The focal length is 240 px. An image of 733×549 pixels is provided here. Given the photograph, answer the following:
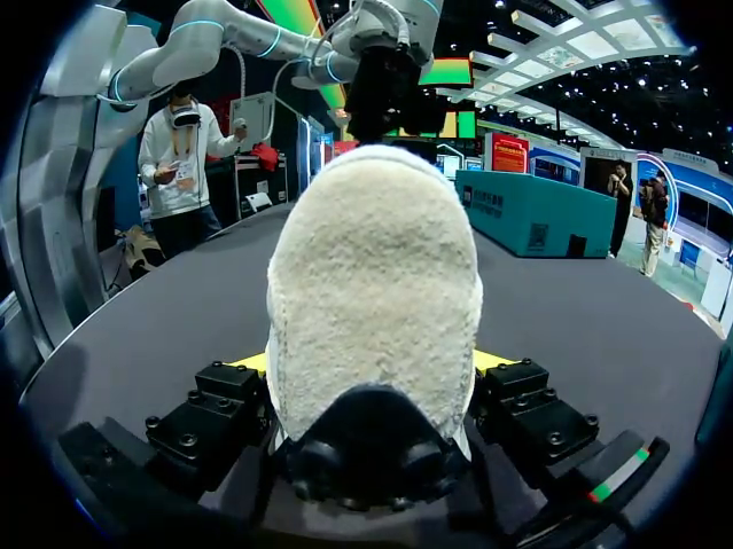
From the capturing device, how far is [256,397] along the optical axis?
0.074 meters

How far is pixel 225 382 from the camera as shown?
0.066 m

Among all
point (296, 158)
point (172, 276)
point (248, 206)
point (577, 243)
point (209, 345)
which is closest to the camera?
point (209, 345)

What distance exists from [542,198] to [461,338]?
15.06 inches

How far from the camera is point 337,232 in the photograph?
6.6cm

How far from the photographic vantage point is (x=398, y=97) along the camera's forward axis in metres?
0.198

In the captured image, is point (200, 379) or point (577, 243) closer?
point (200, 379)

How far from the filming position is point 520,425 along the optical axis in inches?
1.94

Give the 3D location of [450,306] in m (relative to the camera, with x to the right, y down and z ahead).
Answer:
(0.023, 0.009, 0.065)

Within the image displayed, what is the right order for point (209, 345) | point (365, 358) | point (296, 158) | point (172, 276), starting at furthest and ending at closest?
point (296, 158) > point (172, 276) > point (209, 345) > point (365, 358)

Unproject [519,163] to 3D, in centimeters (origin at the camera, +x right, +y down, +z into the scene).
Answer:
(418.5, -301.7, 520.9)

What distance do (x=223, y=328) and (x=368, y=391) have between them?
182 millimetres

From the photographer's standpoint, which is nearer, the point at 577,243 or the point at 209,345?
the point at 209,345

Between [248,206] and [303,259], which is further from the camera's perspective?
[248,206]

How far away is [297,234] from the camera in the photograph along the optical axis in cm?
6.8

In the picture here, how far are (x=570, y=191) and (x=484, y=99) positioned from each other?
7253 mm

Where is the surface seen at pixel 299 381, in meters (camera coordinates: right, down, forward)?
(-0.019, 0.030, 0.062)

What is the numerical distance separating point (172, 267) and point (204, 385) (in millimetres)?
367

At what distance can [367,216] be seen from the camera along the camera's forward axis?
2.57 inches

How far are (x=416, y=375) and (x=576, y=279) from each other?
0.366 meters

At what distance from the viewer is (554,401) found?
0.053 metres

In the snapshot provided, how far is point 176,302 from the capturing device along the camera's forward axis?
8.58 inches

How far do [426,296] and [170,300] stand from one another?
0.964 feet
